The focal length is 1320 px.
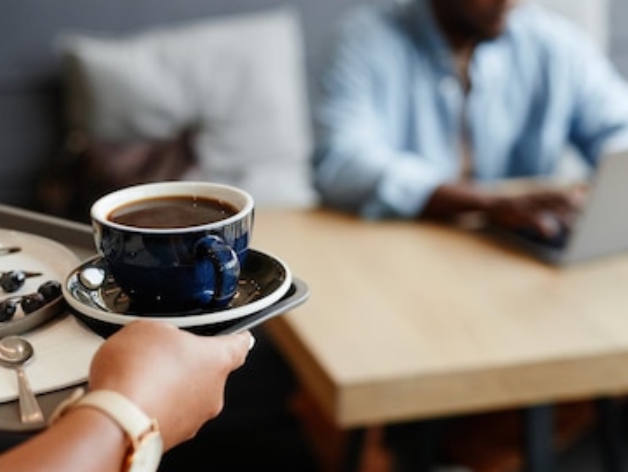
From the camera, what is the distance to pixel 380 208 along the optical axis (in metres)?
1.99

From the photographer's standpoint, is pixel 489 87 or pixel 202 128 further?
pixel 202 128

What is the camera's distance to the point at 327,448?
231 cm

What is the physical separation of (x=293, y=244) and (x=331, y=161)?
25cm

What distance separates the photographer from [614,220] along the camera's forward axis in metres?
1.78

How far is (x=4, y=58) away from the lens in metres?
2.73

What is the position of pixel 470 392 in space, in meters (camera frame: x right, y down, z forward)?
(0.18, 0.18, 1.49)

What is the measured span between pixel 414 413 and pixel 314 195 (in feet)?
4.32

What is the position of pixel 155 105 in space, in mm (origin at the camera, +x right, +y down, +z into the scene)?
(-327, -269, 2707)

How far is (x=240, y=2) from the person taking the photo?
9.49 ft

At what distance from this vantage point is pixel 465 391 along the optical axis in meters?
1.49

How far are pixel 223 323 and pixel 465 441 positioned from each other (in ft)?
5.60

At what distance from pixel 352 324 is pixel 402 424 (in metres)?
0.97

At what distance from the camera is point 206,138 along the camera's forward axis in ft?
9.02

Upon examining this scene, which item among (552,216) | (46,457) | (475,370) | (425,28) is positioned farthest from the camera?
(425,28)

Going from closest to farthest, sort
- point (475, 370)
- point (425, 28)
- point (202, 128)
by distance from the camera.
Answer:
1. point (475, 370)
2. point (425, 28)
3. point (202, 128)

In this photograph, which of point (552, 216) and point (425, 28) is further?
point (425, 28)

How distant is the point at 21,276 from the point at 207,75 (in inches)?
75.5

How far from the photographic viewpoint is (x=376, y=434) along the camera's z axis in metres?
2.32

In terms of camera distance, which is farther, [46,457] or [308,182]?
[308,182]

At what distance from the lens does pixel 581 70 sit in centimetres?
236

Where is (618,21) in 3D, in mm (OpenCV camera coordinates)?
(710, -500, 3121)

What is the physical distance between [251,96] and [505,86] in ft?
2.12
